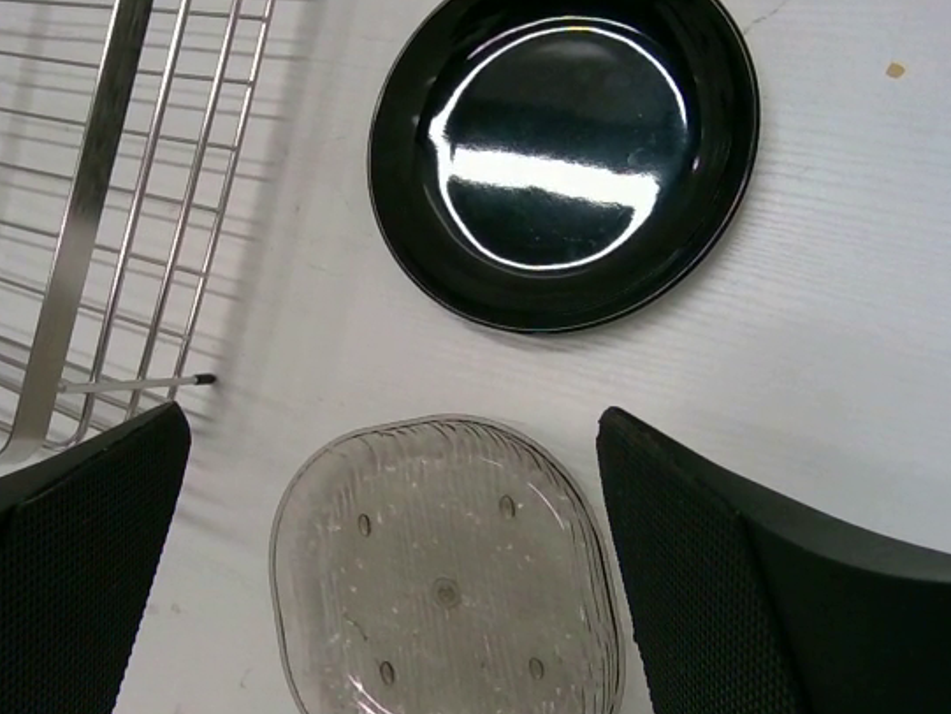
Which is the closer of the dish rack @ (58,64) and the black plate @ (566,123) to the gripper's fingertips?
the black plate

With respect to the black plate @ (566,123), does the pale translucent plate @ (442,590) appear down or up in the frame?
down

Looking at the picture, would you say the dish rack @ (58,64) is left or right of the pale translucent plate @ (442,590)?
left

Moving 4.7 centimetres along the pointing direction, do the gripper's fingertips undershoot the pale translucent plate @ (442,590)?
no

